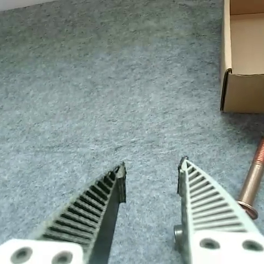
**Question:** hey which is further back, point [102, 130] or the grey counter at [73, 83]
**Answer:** the grey counter at [73, 83]

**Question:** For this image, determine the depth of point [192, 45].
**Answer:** 28.9 cm

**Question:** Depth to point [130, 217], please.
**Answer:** 19.3 cm

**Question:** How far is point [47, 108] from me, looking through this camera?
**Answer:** 28.4 cm

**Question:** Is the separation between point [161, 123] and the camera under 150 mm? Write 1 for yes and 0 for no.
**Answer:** 0

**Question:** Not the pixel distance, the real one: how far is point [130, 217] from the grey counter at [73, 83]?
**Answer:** 17.7 cm

